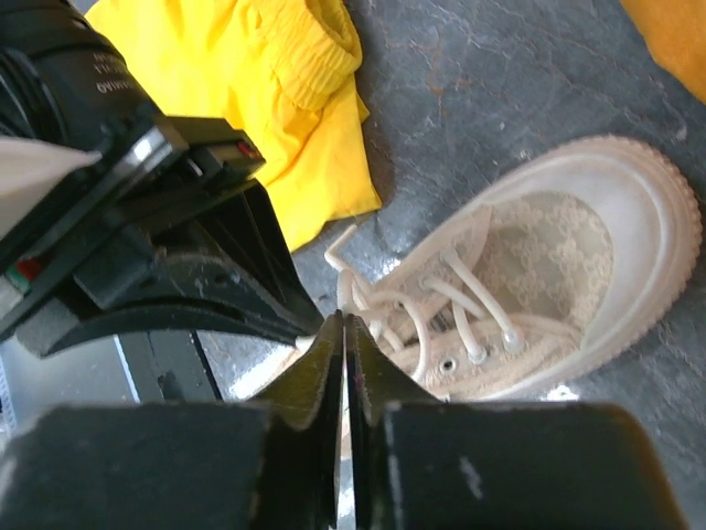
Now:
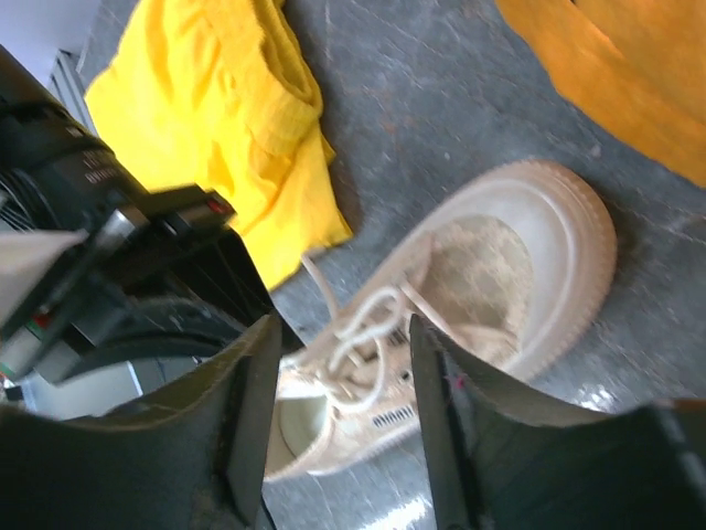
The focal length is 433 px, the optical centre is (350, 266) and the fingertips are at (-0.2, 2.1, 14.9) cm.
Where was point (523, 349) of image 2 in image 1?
[587, 346]
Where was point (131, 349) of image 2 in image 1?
[141, 316]
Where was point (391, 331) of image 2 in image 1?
[433, 314]
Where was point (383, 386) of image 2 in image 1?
[423, 373]
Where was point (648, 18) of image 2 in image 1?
out of view
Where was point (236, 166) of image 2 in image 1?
[255, 117]
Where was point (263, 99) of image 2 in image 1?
[296, 42]
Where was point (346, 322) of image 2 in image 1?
[382, 299]
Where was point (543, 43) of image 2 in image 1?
[646, 1]
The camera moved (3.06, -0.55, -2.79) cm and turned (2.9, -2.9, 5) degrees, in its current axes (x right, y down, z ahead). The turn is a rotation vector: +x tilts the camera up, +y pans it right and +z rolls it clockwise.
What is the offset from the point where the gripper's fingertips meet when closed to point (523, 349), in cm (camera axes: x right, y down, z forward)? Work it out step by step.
Same point in image 1: (587, 346)
Lens distortion: small
With the camera's turn undone = (587, 346) rotated by (-2.9, 2.9, -5) degrees = (626, 349)
Parallax in x = 626 - 523 = 103 px
Pixels from centre = 626 - 350 = 276 px
Depth = (focal length · move right - pixels from centre · move ahead) / parallax = (433 · 3.06 - 276 · (-2.79)) / 103 = (1324.98 - (-770.04)) / 103 = 2095.02 / 103 = 20.3 cm
Right of the camera = (x - centre x) · depth / focal length = (523 - 350) · 20.3 / 433 = 8.1 cm
Down from the camera = (y - centre y) · depth / focal length = (349 - 266) · 20.3 / 433 = 3.9 cm
Offset = (right, down, depth) - fingertips = (8.1, 3.9, 20.3) - (-0.2, 2.1, 14.9) = (8.3, 1.8, 5.4) cm
If I closed now, would that point be between the fingertips? no
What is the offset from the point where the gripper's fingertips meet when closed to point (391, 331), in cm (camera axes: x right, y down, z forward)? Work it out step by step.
Same point in image 1: (433, 314)
Lens distortion: small
With the camera's turn undone = (433, 314) rotated by (-2.9, 2.9, -5) degrees = (461, 328)
Parallax in x = 461 - 391 = 70 px
Pixels from centre = 461 - 350 = 111 px
Depth = (focal length · move right - pixels from centre · move ahead) / parallax = (433 · 3.06 - 111 · (-2.79)) / 70 = (1324.98 - (-309.69)) / 70 = 1634.67 / 70 = 23.4 cm
Right of the camera = (x - centre x) · depth / focal length = (391 - 350) · 23.4 / 433 = 2.2 cm
Down from the camera = (y - centre y) · depth / focal length = (331 - 266) · 23.4 / 433 = 3.5 cm
Offset = (right, down, depth) - fingertips = (2.2, 3.5, 23.4) - (-0.2, 2.1, 14.9) = (2.4, 1.4, 8.5) cm
If I closed now, would that point be between the fingertips? no
